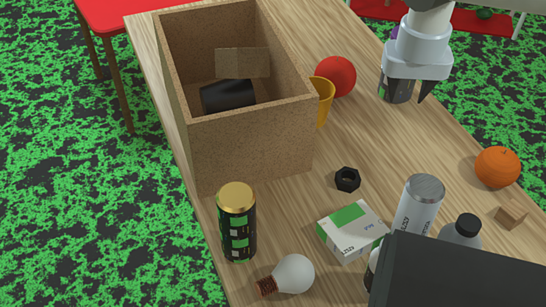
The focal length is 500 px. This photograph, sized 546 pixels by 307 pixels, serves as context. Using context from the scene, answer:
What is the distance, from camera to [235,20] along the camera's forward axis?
37.10 inches

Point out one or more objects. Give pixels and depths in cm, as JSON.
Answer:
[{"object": "bulb", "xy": [287, 276], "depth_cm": 67.5}, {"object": "box", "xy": [351, 231], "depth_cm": 74.8}, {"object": "block", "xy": [511, 214], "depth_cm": 76.9}, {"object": "can", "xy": [418, 204], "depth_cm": 66.5}]

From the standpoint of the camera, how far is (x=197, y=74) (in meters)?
1.003

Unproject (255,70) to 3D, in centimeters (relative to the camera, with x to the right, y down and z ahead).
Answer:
(-2.9, -13.8, 83.3)

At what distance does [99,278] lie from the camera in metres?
1.498

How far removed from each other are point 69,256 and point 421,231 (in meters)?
1.207

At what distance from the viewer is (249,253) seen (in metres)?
0.727

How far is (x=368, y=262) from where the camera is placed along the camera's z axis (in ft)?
2.183

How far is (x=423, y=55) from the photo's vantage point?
0.694m

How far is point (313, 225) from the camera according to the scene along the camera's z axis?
0.789m

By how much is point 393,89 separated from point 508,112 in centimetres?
146.2

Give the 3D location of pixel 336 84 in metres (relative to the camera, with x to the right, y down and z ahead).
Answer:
(0.119, -0.131, 0.944)

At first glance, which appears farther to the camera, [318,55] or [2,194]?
[2,194]

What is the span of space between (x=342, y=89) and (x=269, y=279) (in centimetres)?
42.0

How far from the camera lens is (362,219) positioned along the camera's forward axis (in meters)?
0.763

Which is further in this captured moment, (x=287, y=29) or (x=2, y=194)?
(x=2, y=194)

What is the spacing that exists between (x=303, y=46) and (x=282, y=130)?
1.322ft

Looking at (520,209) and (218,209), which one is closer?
(218,209)
